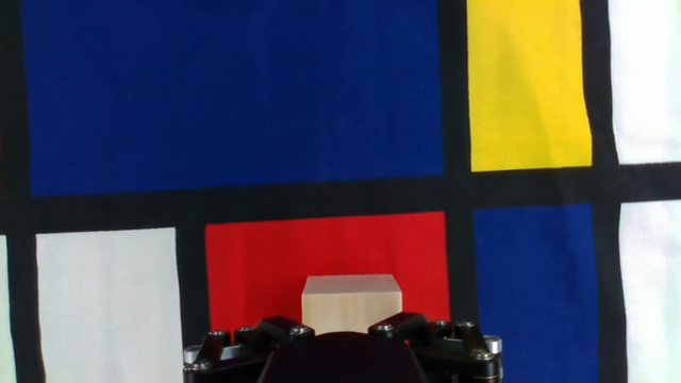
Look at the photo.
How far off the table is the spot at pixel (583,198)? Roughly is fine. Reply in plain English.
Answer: The spot at pixel (583,198) is 0 cm above the table.
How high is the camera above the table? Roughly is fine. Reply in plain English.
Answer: The camera is 35 cm above the table.
